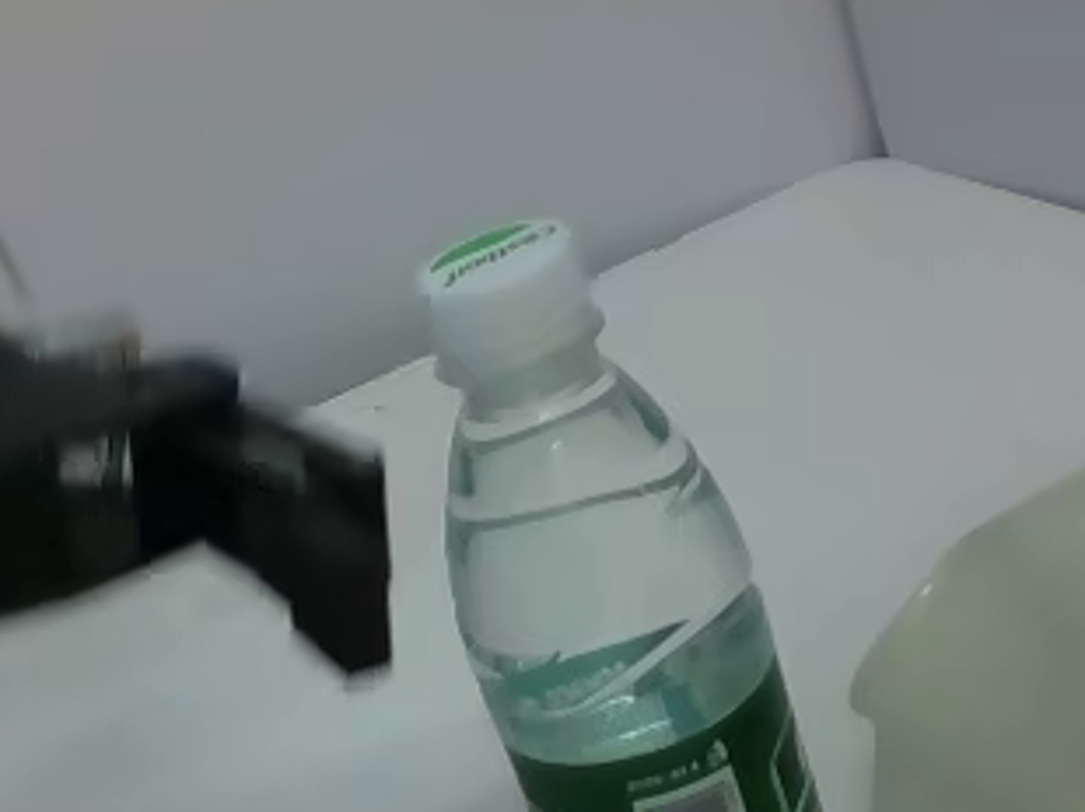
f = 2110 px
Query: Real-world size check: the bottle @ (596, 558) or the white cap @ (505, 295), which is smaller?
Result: The white cap.
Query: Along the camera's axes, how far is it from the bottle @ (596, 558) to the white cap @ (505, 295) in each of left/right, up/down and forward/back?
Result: Left 1.8 centimetres, up 4.6 centimetres and back 2.0 centimetres.
